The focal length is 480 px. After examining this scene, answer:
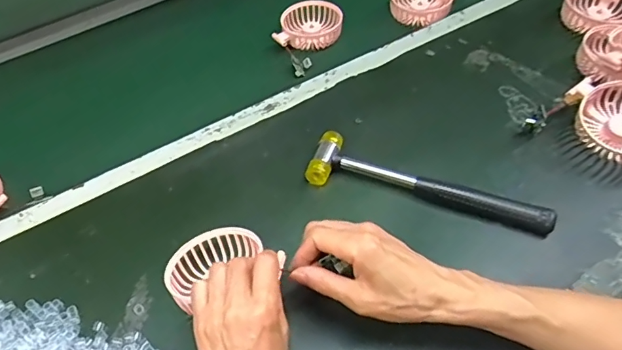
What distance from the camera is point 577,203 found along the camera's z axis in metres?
0.504

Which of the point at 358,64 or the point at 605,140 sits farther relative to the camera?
the point at 358,64

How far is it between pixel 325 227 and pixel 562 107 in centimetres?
35.3

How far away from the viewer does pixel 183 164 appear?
0.545m

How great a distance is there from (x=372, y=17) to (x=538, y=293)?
0.877 m

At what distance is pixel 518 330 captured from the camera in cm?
37.8

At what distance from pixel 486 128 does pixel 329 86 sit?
0.637 ft

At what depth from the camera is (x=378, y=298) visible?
1.214 ft

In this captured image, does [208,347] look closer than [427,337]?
Yes

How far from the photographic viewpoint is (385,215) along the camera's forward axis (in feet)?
1.679

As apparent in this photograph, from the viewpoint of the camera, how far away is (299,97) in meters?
0.613

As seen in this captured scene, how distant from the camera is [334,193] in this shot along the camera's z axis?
513mm

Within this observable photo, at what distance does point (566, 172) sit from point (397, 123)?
18.1cm

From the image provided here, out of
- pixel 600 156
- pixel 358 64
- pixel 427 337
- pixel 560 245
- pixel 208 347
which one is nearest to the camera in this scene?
pixel 208 347

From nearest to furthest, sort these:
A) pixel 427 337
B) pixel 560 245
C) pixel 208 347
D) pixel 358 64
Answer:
pixel 208 347 → pixel 427 337 → pixel 560 245 → pixel 358 64

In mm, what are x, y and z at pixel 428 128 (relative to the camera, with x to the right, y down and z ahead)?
(134, -54, 570)

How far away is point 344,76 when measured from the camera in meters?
0.636

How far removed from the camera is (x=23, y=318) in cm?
41.7

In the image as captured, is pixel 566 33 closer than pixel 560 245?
No

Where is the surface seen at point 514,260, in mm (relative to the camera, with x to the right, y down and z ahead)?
(195, 83, 484)

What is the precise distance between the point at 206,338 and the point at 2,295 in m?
0.234

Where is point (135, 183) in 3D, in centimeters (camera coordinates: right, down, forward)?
(-20.2, 1.0, 53.2)

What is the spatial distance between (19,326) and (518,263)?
1.552 feet
